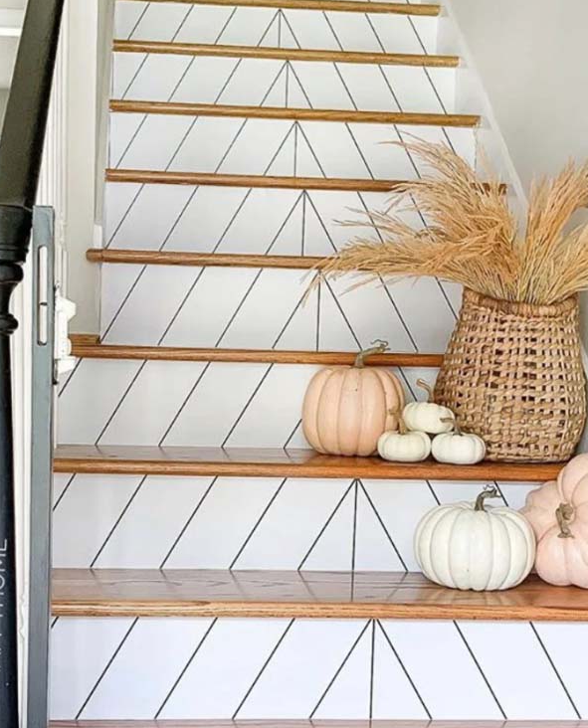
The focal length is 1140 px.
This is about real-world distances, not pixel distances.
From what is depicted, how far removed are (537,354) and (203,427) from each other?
2.20 ft

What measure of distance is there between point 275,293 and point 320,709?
1044mm

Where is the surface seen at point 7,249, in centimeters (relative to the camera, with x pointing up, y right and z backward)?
(11, -29, -115)

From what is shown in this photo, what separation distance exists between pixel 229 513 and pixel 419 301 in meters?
0.82

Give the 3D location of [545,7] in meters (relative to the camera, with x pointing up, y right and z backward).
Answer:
(0.76, 0.54, -2.58)

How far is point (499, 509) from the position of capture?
190 centimetres

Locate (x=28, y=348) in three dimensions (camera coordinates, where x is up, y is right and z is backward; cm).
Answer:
(2, -34, -148)

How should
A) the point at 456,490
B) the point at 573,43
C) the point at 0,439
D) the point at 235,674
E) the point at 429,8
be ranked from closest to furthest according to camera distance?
the point at 0,439, the point at 235,674, the point at 456,490, the point at 573,43, the point at 429,8

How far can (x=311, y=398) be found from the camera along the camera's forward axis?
2160 mm

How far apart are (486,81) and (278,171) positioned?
23.1 inches

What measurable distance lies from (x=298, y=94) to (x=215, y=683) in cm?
189

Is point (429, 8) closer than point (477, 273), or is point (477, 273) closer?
point (477, 273)

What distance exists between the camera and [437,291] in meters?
2.60

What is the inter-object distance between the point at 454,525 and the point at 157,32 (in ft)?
6.53

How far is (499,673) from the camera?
1757mm

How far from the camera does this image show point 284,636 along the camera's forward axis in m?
1.71

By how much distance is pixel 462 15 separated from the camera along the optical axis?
3.24m

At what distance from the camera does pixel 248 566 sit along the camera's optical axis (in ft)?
6.57

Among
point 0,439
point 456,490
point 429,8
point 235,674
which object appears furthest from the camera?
point 429,8

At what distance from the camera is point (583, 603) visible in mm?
1803

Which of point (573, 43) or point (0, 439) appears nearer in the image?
point (0, 439)

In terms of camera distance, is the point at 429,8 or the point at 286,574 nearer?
the point at 286,574

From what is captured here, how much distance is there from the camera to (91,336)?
2.37m
